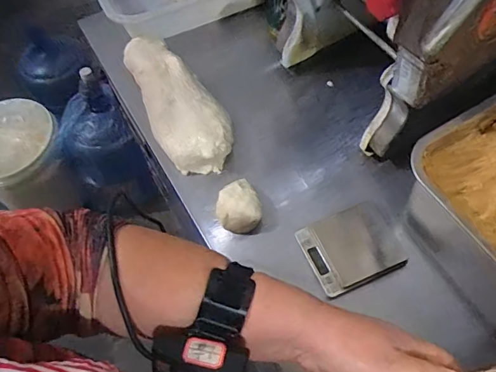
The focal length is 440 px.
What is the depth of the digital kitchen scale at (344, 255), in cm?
61.7
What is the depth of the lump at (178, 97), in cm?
73.5
